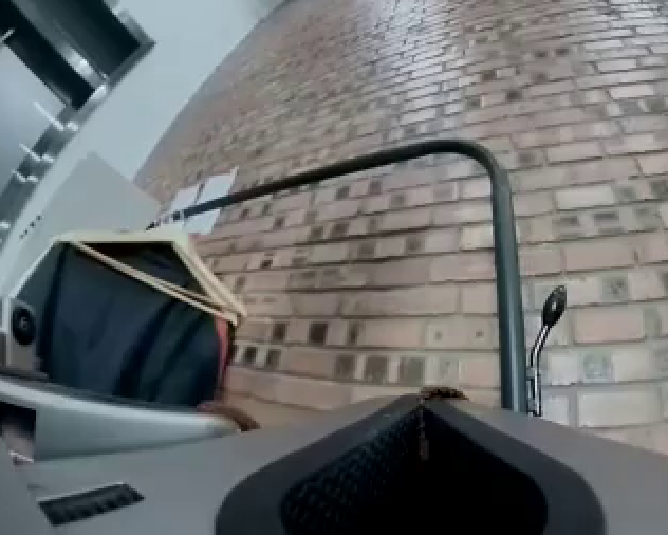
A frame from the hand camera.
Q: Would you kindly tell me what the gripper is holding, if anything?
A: Nothing that can be seen.
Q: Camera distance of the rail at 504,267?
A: About 29 centimetres.
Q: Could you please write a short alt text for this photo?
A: A wide-angle robot or gripper camera view of a bent dark metal bar and a dark, pale-rimmed container-like object against a brick-patterned surface.
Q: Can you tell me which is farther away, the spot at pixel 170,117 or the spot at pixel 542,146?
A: The spot at pixel 170,117.
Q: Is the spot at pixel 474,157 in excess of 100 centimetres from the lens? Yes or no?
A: No.
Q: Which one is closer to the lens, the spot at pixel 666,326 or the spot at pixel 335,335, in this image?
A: The spot at pixel 666,326.
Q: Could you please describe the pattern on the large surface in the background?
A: It has a brick pattern in reddish-brown and tan tones, with scattered darker blocks.
